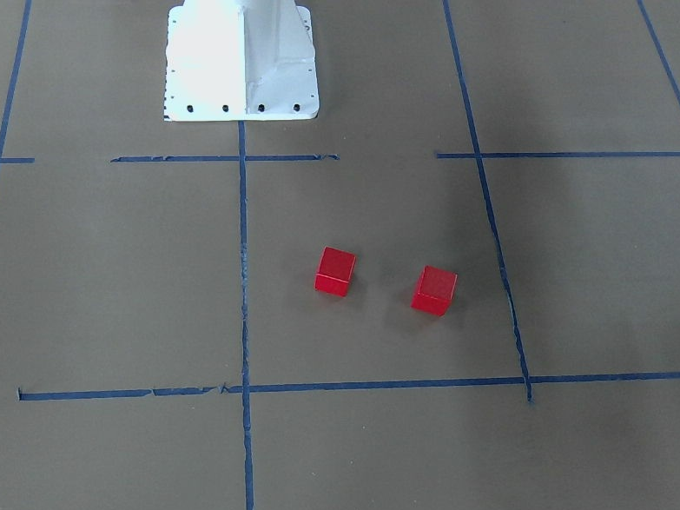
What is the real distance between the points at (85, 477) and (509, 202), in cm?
77.3
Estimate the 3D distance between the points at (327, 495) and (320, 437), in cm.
7.7
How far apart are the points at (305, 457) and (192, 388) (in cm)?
18.1
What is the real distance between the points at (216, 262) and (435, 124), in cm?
46.8
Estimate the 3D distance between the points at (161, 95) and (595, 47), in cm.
81.8
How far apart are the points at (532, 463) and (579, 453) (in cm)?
6.9
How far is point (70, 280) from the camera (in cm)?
89.0
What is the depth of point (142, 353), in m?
0.85
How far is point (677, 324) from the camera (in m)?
0.91
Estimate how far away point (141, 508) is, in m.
0.77
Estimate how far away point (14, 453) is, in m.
0.79
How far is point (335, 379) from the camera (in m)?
0.85
